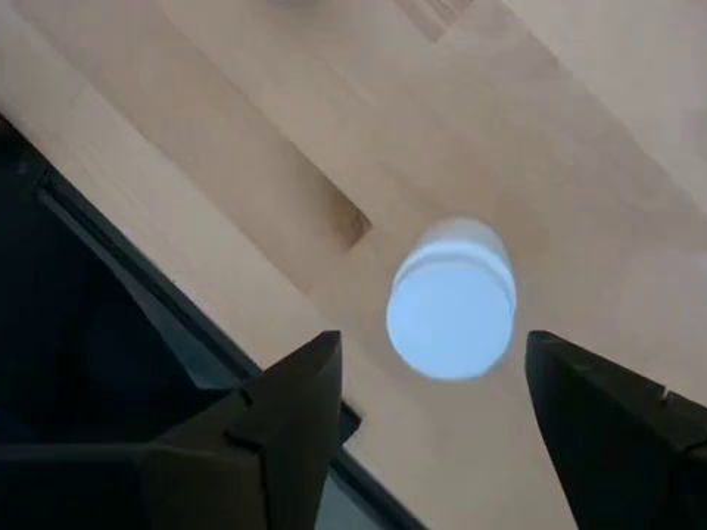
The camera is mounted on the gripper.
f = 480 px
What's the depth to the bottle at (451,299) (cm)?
13.0 centimetres
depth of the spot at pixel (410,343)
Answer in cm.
13.4 centimetres
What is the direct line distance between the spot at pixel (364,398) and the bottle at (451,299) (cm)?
11.8 centimetres
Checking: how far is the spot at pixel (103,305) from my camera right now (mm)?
254 millimetres
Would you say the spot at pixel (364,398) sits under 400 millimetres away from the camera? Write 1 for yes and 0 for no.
1
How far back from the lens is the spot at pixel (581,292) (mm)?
193 millimetres
